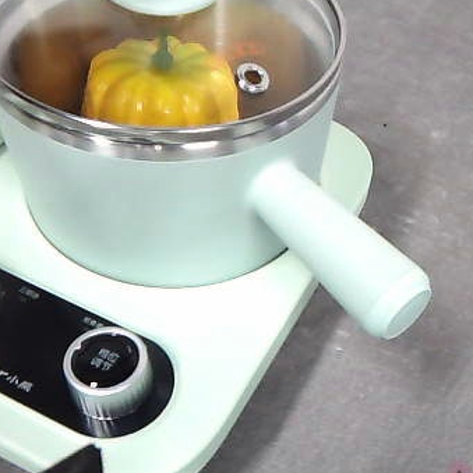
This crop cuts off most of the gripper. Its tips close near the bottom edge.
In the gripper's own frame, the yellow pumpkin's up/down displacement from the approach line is 65 millimeters up.
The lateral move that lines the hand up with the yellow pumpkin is 63 millimeters to the left.
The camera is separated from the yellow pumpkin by 310 millimeters.
